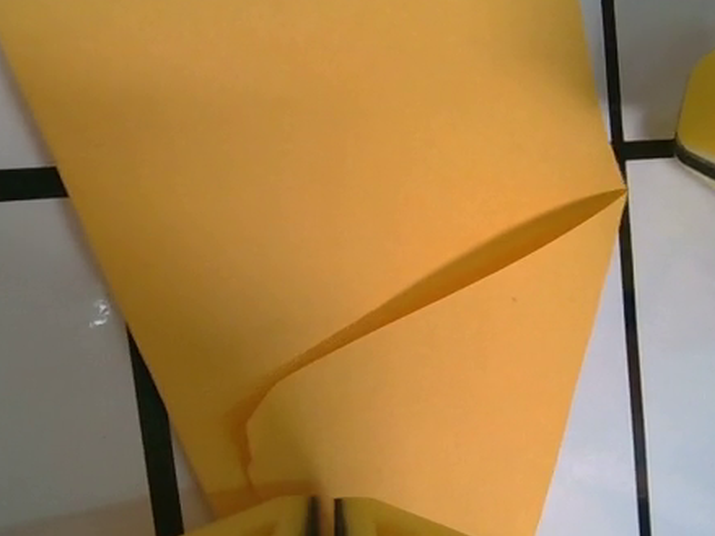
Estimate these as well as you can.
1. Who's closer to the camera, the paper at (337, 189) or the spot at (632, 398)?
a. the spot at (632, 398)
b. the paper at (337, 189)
b
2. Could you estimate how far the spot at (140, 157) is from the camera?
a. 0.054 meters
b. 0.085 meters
b
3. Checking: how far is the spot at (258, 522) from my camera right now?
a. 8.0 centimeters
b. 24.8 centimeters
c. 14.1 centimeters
a
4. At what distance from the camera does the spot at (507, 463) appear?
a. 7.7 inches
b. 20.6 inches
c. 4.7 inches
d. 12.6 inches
c
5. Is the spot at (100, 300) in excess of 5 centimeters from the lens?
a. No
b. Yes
b
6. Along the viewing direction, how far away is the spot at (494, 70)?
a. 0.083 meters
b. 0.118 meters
b
